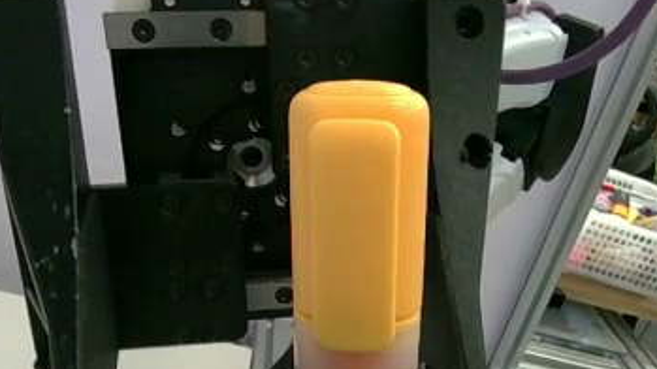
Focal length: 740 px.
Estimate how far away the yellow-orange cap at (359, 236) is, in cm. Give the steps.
True size ≈ 4.6 cm
Edge pixels: (359, 81), (359, 351)
Apparent size = 351 − 81 = 270 px
Depth = focal length × true size ÷ apparent size = 740 × 4.6 ÷ 270 = 12.6 cm
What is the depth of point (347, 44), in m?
0.20
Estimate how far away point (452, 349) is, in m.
0.17
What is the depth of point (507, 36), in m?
0.45
